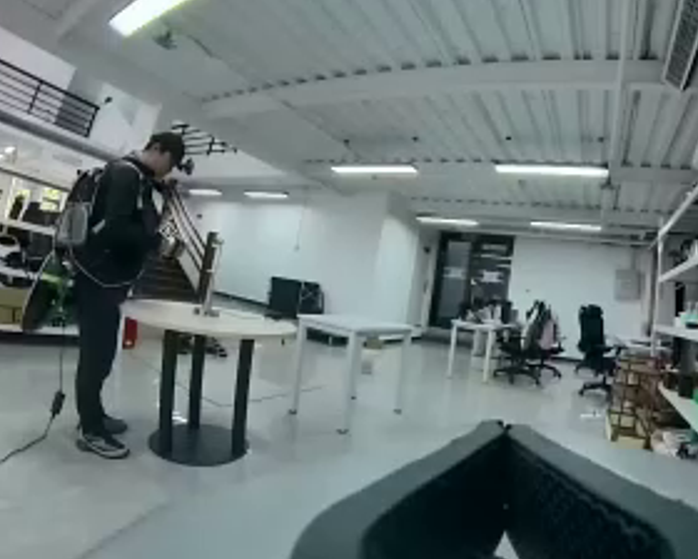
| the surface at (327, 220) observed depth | 6.49 metres |
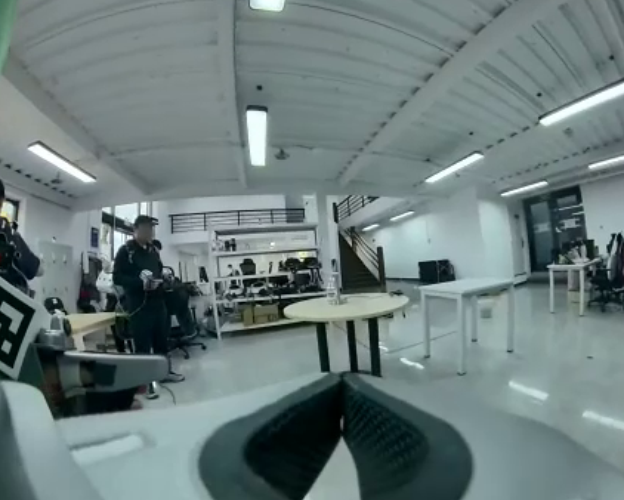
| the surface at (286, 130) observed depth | 2.85 metres |
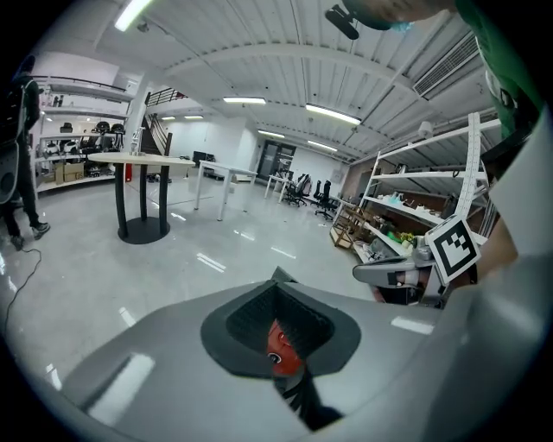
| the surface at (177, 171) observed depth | 3.99 metres |
